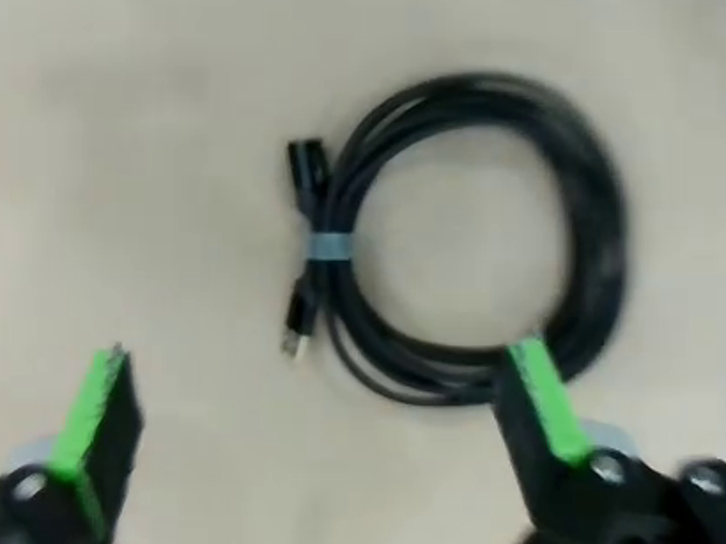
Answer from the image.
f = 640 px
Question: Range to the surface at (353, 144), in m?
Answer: It's 0.264 m away.

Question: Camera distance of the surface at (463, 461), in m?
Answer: It's 0.284 m away.

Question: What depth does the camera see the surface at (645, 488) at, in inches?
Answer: The camera is 4.0 in from the surface at (645, 488).

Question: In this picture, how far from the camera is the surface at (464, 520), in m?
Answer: 0.286 m, roughly.

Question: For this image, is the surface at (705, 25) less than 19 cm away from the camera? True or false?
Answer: false

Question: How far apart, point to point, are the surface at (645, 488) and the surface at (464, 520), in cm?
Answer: The distance is about 20.1 cm.

